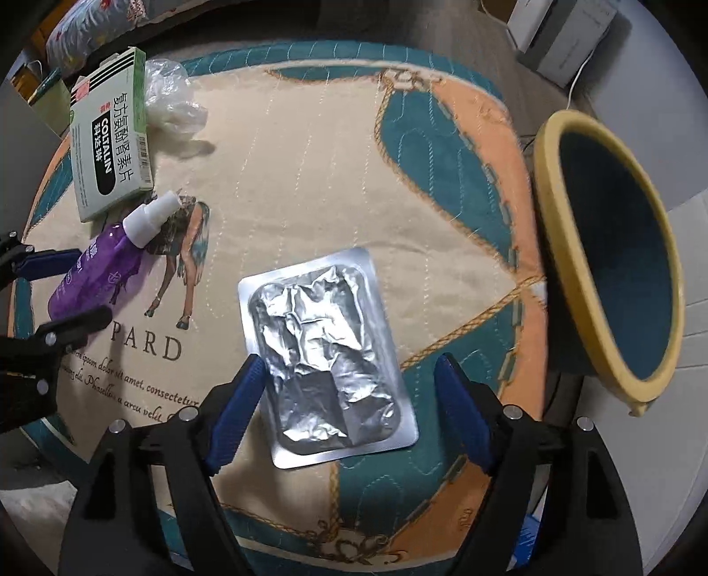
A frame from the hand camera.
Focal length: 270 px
[INFO] point (140, 184) depth (from camera): 13.1 centimetres.
[INFO] Euclidean distance point (319, 517) to point (131, 413): 12.6 centimetres.
[INFO] distance from point (478, 159) to point (421, 109): 5.2 centimetres.
[INFO] point (478, 159) distance from viewpoint: 14.5 centimetres.
[INFO] point (204, 391) distance from point (181, 328): 3.7 centimetres.
[INFO] more remote of point (421, 109) and point (181, 328): Point (421, 109).
[INFO] depth of point (131, 413): 11.3 centimetres.
